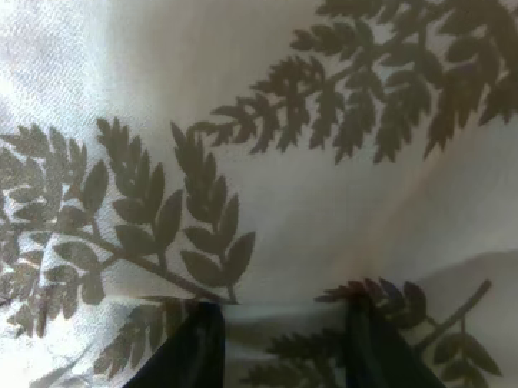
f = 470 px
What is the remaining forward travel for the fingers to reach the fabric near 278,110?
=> About 0.8 cm.
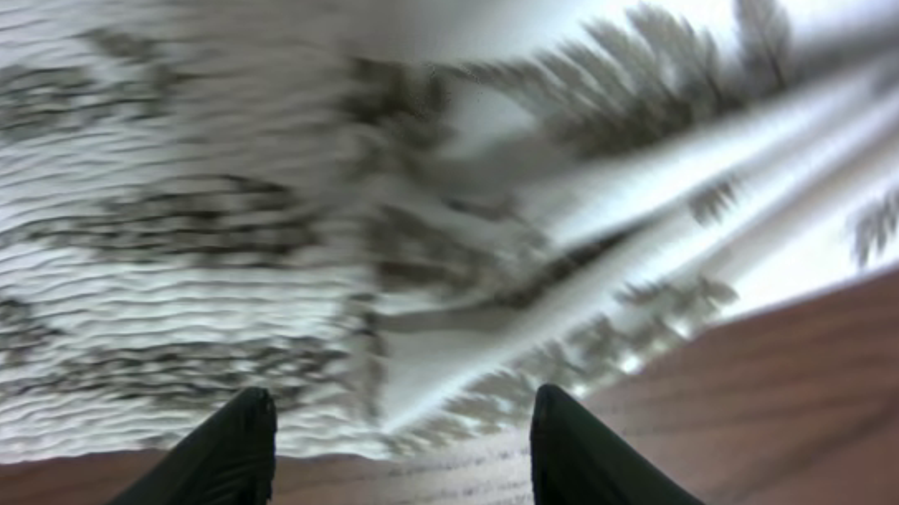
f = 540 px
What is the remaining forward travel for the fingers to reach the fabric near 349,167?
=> About 5.7 cm.
